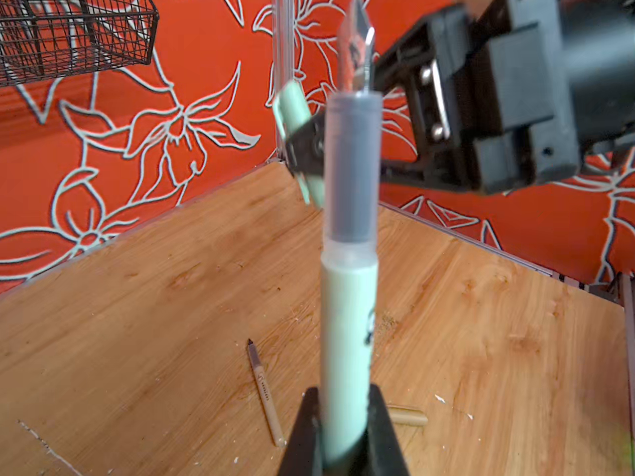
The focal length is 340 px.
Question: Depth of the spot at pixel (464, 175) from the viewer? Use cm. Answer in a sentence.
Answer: Relative to the camera, the spot at pixel (464, 175) sits at a depth of 13 centimetres.

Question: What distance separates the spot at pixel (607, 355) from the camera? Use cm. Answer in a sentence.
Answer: Along the camera's viewing axis, the spot at pixel (607, 355) is 43 centimetres out.

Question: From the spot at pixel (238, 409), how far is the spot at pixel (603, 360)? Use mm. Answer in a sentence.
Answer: The distance from the spot at pixel (238, 409) to the spot at pixel (603, 360) is 448 millimetres.

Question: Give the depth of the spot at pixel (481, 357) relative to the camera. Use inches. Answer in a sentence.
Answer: The camera is separated from the spot at pixel (481, 357) by 17 inches.

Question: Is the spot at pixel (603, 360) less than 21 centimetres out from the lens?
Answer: No.

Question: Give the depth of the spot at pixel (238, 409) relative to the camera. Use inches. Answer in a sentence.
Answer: The spot at pixel (238, 409) is at a depth of 15 inches.

